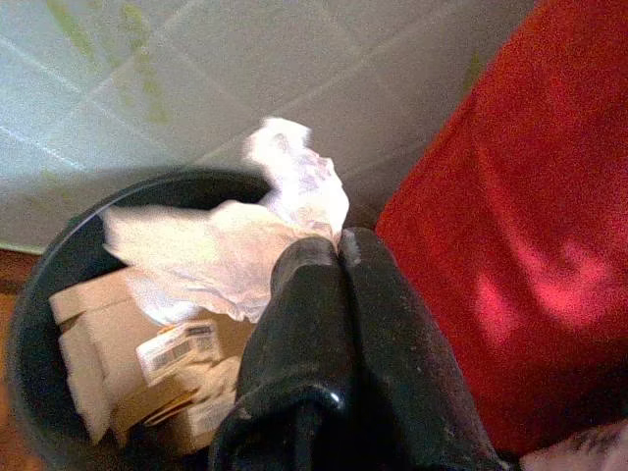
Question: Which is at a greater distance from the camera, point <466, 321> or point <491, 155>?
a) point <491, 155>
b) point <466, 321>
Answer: b

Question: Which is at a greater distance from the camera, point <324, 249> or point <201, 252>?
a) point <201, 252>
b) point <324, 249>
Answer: a

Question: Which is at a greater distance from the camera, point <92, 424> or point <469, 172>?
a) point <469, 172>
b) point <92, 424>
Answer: b

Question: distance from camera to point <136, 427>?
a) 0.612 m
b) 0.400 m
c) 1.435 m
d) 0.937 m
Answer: b

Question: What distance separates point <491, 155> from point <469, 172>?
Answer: 0.019 m

